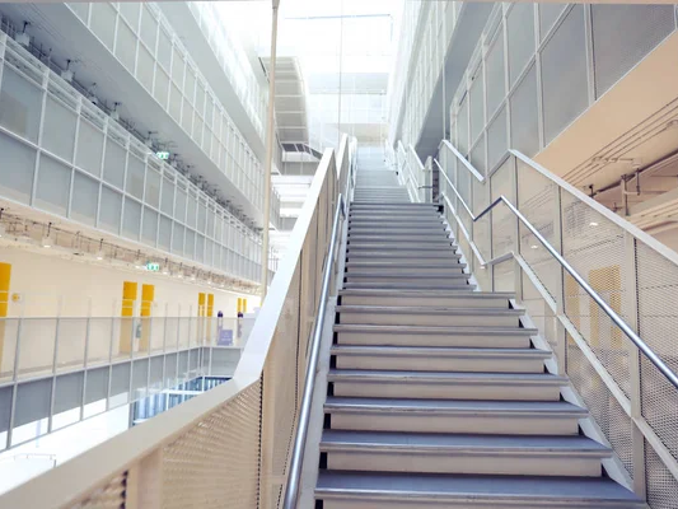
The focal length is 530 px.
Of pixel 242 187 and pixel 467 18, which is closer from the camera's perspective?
pixel 467 18

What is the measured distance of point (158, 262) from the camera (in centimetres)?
1342

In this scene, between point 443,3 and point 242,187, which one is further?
point 242,187

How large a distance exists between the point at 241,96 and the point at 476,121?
1187 centimetres

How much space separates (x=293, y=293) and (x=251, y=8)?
17946mm

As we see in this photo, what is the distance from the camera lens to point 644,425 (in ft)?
8.11

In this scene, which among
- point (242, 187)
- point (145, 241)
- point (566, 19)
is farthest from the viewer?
point (242, 187)

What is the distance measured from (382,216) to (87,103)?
517 centimetres

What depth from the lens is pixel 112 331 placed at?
29.2ft

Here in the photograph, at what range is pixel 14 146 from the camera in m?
6.71

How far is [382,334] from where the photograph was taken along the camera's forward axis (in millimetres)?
4050

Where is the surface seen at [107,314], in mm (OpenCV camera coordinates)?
(-5348, 1396, 12230)

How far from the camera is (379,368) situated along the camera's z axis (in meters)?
3.70

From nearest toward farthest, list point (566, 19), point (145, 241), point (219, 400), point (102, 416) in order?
point (219, 400) → point (566, 19) → point (145, 241) → point (102, 416)

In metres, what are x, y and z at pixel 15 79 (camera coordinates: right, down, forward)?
(-4.08, -2.21, 6.69)

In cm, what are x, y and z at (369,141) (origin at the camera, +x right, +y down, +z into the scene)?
(170, -626, 2937)

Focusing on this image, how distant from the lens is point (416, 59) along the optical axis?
533 inches

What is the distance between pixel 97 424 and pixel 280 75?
13.0 m

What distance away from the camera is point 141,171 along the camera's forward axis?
421 inches

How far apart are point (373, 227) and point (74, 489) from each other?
672 centimetres

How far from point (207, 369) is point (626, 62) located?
12.5 meters

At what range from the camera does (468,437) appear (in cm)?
304
